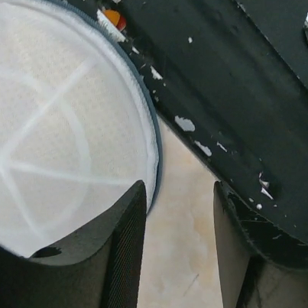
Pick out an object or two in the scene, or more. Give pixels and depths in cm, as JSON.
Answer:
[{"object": "black base rail", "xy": [279, 94], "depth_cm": 16.1}, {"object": "lid", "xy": [5, 125], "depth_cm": 18.7}]

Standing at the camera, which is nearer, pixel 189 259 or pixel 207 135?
pixel 207 135

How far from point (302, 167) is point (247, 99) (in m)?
0.048

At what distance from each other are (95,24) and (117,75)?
0.027 m

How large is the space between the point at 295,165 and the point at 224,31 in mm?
80

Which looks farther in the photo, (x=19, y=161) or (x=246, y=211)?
(x=19, y=161)

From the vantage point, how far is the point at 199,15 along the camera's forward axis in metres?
0.155

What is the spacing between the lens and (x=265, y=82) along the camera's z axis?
16.1 centimetres

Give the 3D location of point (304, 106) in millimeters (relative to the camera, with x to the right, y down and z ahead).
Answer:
(76, -24, 161)

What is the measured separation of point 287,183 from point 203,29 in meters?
0.094

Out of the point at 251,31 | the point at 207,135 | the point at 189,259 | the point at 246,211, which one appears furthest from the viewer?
the point at 189,259

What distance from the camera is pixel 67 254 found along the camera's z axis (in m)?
0.073

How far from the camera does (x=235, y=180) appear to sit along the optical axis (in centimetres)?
18.1

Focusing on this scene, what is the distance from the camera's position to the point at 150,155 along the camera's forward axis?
0.182m

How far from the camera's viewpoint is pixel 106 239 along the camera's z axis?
0.085m

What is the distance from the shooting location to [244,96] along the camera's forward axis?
0.539ft

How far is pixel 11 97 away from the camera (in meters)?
0.182

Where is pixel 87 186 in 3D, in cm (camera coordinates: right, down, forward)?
(-3.8, 1.9, 19.4)
